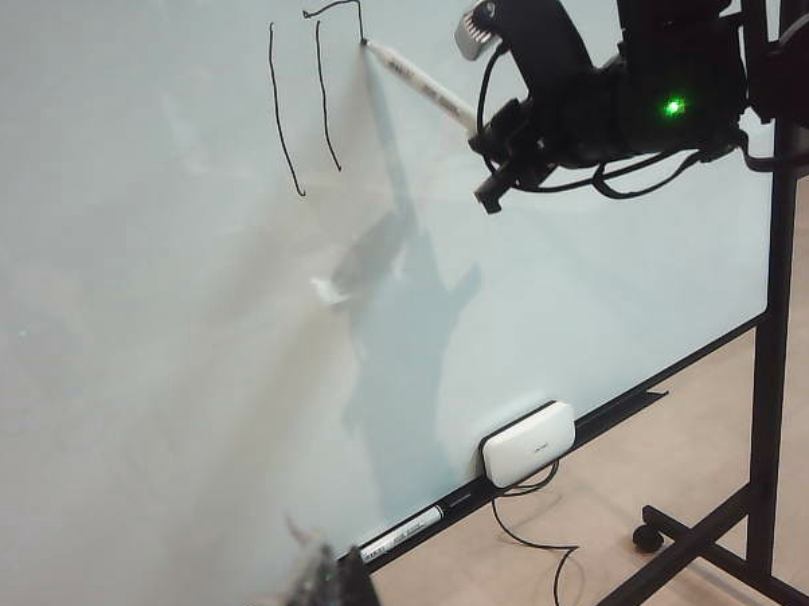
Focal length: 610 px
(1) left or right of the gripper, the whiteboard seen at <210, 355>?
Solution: Left
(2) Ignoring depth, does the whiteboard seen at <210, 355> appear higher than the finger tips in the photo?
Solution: Yes
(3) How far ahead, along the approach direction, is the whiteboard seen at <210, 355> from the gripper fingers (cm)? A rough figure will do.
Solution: 37 centimeters
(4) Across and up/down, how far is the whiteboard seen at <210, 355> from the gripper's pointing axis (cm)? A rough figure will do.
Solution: 15 centimeters to the left / 19 centimeters down
